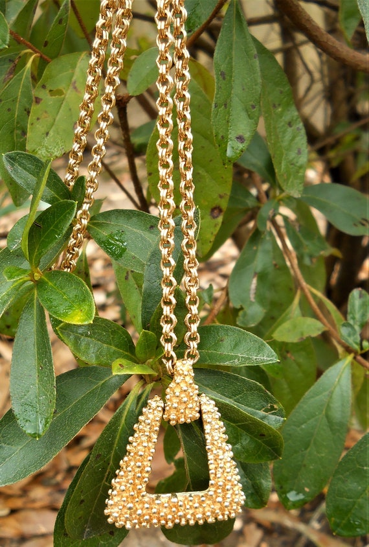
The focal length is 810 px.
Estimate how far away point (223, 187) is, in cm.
36.4
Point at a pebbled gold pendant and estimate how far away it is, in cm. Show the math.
Location: (141, 458)
Opposite edges: (156, 525), (190, 366)
Size in pixels = sqrt((190 - 156)^2 + (525 - 366)^2) = 163 px
Physical size ≈ 6.0 cm
Distance = focal length * physical size / size in pixels = 810 * 6.0 / 163 = 29.8 cm
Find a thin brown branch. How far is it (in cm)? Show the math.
Location: (130, 148)
Opposite edges: (118, 94), (143, 210)
Size in pixels = sqrt((143 - 118)^2 + (210 - 94)^2) = 119 px
Physical size ≈ 5.7 cm
Distance = focal length * physical size / size in pixels = 810 * 5.7 / 119 = 38.8 cm
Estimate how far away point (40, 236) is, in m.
0.300
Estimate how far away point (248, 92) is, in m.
0.342
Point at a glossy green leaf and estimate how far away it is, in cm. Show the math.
Location: (202, 170)
Opposite edges: (191, 82), (208, 251)
Size in pixels = sqrt((208 - 191)^2 + (251 - 82)^2) = 170 px
Physical size ≈ 7.6 cm
Distance = focal length * physical size / size in pixels = 810 * 7.6 / 170 = 36.2 cm
